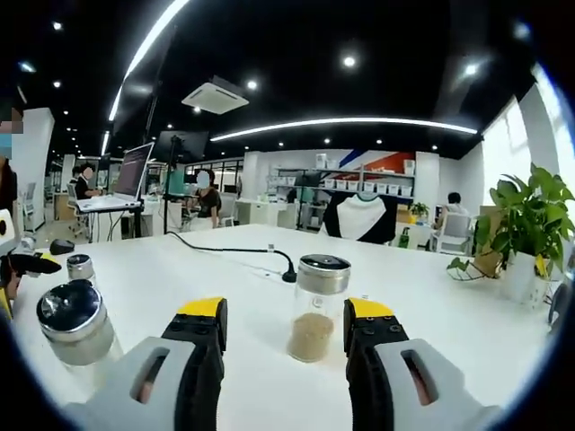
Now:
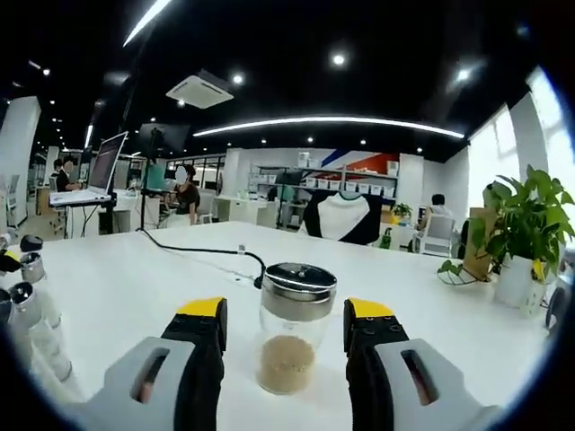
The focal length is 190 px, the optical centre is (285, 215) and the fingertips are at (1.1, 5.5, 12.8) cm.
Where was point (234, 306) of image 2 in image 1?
[265, 297]
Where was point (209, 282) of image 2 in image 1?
[242, 278]
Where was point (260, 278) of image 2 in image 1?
[289, 272]
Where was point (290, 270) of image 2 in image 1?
[317, 260]
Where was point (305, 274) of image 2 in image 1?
[329, 262]
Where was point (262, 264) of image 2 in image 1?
[290, 260]
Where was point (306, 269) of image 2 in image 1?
[329, 259]
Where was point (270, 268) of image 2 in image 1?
[302, 258]
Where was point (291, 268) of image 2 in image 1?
[318, 257]
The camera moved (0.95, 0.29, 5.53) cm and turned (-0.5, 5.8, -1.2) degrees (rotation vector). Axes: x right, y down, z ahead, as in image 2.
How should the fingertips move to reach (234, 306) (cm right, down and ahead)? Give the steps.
In image 1: (265, 297)
Lens distortion: too large to triangulate
Depth by eye ≈ 26.2 cm
Right of the camera ≈ -7.9 cm
Down from the camera ≈ 14.1 cm
Offset = (right, down, depth) - fingertips = (-7.9, 14.1, 26.2) - (1.1, 5.5, 12.8) = (-9.0, 8.6, 13.4) cm
Between the fingers? no
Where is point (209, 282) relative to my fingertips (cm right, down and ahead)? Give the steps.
In image 1: (242, 278)
Lens distortion: too large to triangulate
Depth by eye ≈ 32.3 cm
Right of the camera ≈ -14.4 cm
Down from the camera ≈ 12.7 cm
Offset = (right, down, depth) - fingertips = (-14.4, 12.7, 32.3) - (1.1, 5.5, 12.8) = (-15.5, 7.2, 19.5) cm
Between the fingers? no
